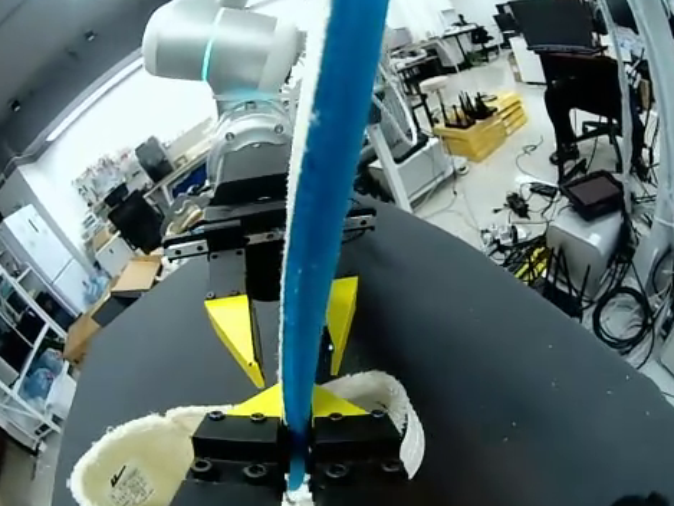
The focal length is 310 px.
<question>How far back from the lens is the blue insole at [325, 154]? Tell me briefly.</question>
<answer>Somewhere near 4.3 cm.</answer>
<question>What's the z-distance of the shoe at [145, 469] from the camera? Answer in a sentence.</question>
<answer>Its depth is about 10.9 cm.</answer>
<question>What's the range from the camera to point [107, 430]? Tell me briefly.</question>
<answer>27.5 cm from the camera.</answer>
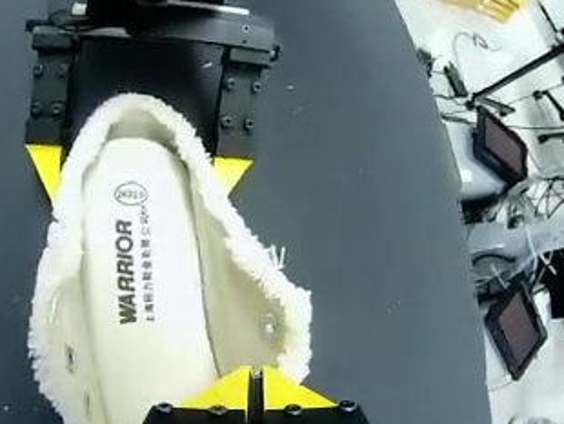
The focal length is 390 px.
<question>How far back from the lens is point [22, 339]? Tell me briefly.</question>
<answer>Somewhere near 16.2 cm.</answer>
<question>What's the z-distance of point [535, 82] from the camera? Answer in a sentence.</question>
<answer>Its depth is about 217.2 cm.</answer>
<question>What's the range from the camera to the insole at [151, 282]? Tell me briefly.</question>
<answer>17.9 cm from the camera.</answer>
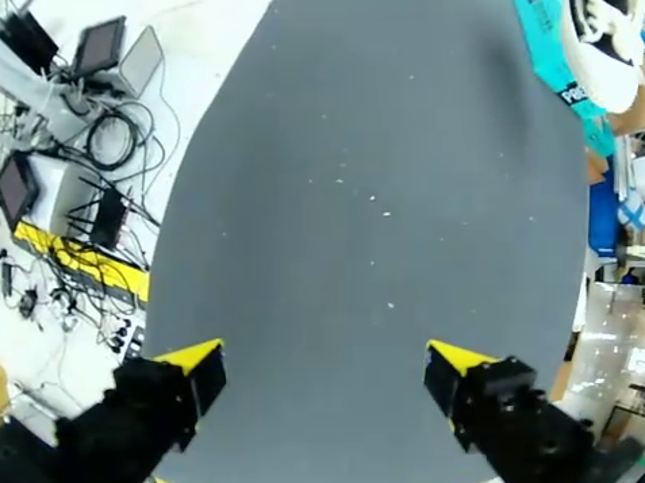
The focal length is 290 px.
<question>How far back from the lens is point [135, 290]? Tell me briefly.</question>
<answer>Somewhere near 87.4 cm.</answer>
<question>What's the z-distance of point [225, 18] from the camera? Answer in a sentence.</question>
<answer>Its depth is about 87.8 cm.</answer>
<question>What's the range from the camera to point [245, 351]? Tell me briefly.</question>
<answer>26.2 cm from the camera.</answer>
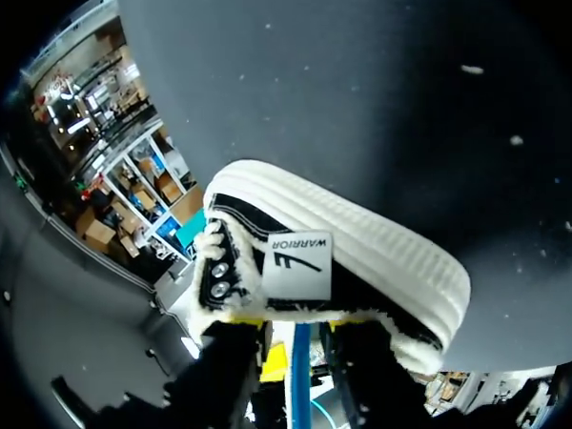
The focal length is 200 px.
<question>How far back from the lens is the blue insole at [301, 394]? Tell me briefly.</question>
<answer>Somewhere near 6.5 cm.</answer>
<question>What's the z-distance of the shoe at [356, 262] from the camera? Answer in a sentence.</question>
<answer>Its depth is about 9.0 cm.</answer>
<question>What's the range from the camera to point [171, 185]? Tell me briefly.</question>
<answer>244.2 cm from the camera.</answer>
